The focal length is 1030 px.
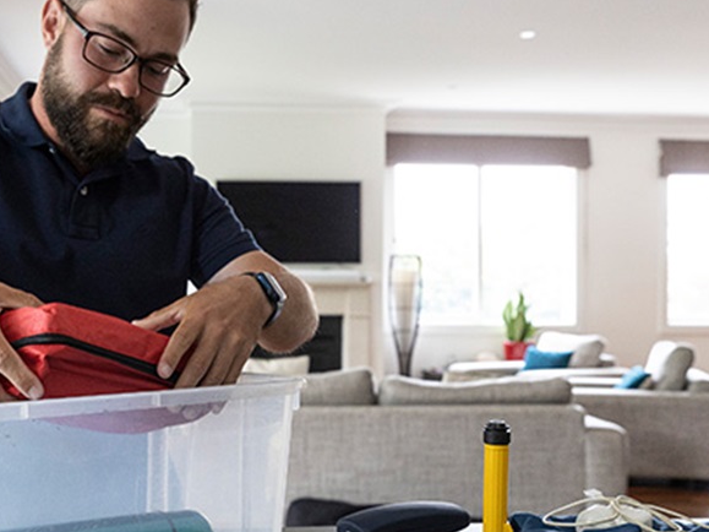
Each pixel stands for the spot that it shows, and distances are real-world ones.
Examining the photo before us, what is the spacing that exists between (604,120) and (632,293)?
1.45m

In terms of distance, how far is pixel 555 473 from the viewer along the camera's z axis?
400 centimetres

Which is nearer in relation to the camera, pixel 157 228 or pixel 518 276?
pixel 157 228

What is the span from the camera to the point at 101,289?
130cm

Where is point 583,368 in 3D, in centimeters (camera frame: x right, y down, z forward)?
(153, 69, 706)

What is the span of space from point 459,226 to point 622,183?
55.1 inches

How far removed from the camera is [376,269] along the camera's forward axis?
26.3 ft

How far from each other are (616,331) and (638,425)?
10.8ft

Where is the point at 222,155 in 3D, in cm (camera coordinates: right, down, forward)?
(-101, -84, 777)

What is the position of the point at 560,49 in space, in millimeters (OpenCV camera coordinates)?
(1182, -1248, 6053)

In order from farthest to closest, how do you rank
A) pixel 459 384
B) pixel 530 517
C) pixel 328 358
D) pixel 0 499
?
pixel 328 358 > pixel 459 384 > pixel 530 517 > pixel 0 499

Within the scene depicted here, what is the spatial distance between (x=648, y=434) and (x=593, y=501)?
14.8ft

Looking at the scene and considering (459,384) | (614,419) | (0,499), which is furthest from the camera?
(614,419)

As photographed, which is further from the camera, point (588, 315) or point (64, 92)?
point (588, 315)

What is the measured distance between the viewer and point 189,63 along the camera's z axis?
6.36m

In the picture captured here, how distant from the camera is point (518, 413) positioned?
397 cm

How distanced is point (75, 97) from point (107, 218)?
0.55ft

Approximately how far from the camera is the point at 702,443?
17.9 feet

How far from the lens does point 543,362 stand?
7.18 metres

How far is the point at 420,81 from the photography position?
705 centimetres

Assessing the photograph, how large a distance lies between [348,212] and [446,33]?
2.42 metres

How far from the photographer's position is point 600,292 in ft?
28.5

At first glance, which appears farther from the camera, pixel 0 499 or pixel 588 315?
pixel 588 315
